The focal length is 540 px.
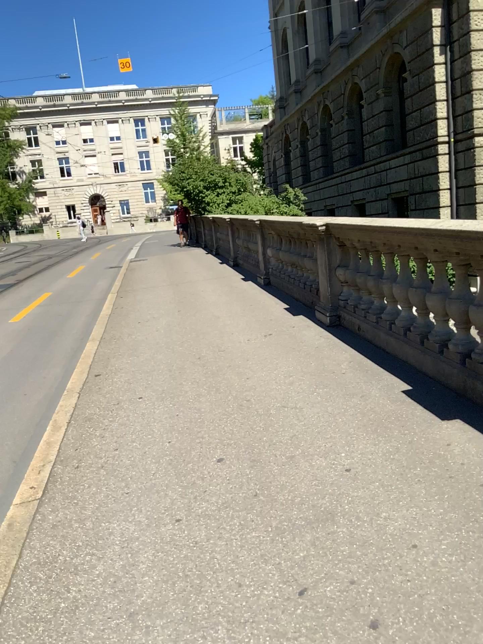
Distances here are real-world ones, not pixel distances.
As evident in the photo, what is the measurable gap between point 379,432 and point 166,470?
121 cm

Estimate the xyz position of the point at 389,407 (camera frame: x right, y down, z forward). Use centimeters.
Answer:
(92, 54, 334)

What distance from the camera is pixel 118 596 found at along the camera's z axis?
2025mm

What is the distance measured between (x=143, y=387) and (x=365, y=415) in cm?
188

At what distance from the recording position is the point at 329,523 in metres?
2.30

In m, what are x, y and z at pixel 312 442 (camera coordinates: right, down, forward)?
(0.39, 0.70, 3.04)

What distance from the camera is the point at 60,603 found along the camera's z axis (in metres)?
2.02

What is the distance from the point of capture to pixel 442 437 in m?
2.84

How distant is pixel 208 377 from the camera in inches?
173

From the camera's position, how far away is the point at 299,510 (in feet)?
7.95

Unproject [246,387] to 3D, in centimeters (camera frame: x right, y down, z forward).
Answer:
(3, 51, 408)

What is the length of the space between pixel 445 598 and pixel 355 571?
0.33 meters

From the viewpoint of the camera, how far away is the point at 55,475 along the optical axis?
9.94ft

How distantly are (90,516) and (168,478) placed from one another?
45 cm

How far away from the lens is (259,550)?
219 centimetres

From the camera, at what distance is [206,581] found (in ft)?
6.72

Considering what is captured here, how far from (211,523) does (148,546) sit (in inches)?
11.5
